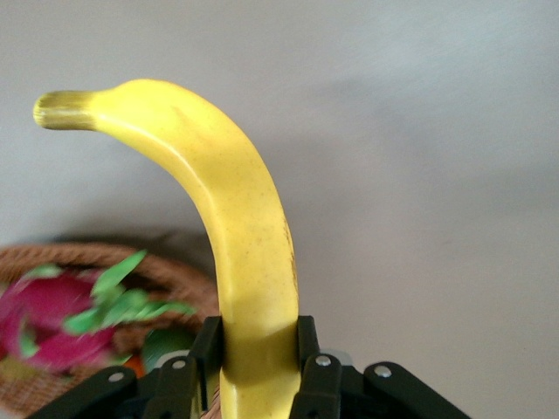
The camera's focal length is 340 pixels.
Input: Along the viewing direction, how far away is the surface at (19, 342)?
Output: From where the picture was taken, the surface at (19, 342) is about 34 cm away.
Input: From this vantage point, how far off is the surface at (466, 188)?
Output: The picture puts the surface at (466, 188) at a depth of 32 cm.
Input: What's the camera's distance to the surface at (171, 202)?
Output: Measured from the camera, the surface at (171, 202) is 37 cm away.
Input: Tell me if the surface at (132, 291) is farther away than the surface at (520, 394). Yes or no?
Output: no
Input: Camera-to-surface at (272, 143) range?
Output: The surface at (272, 143) is at a depth of 34 cm.
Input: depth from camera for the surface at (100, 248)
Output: From where the picture was taken, the surface at (100, 248) is about 32 cm away.
